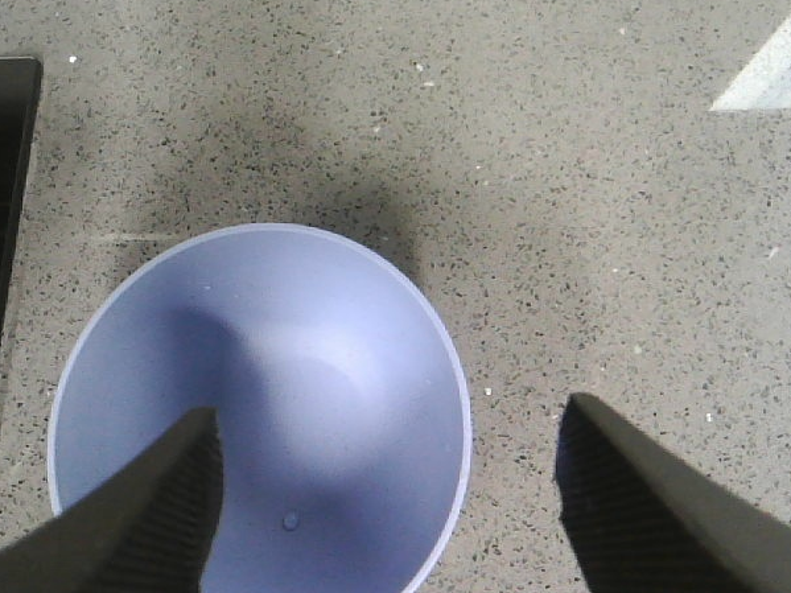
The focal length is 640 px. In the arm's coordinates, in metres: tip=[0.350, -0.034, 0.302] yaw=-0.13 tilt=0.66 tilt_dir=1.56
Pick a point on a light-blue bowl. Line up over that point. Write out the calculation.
Light-blue bowl: at (284, 326)
Spot straight below the gripper: (426, 459)
Offset right in the image ≈ -0.064 m
Offset up in the image ≈ 0.060 m
Image right, in the arm's axes = (cos(yaw), sin(yaw)) = (cos(-0.13), sin(-0.13)) = (0.992, -0.130)
Image up, in the arm's axes = (-sin(yaw), cos(yaw)) = (0.130, 0.992)
Move = offset right * image right + offset up * image up = -0.064 * (0.992, -0.130) + 0.060 * (0.130, 0.992) = (-0.056, 0.068) m
Target = tip + move = (0.350, -0.034) + (-0.056, 0.068) = (0.294, 0.034) m
Distance to move = sqrt((-0.056)^2 + 0.068^2) = 0.088 m
Lined up already (within 0.02 m)? 0.088 >= 0.02, so no
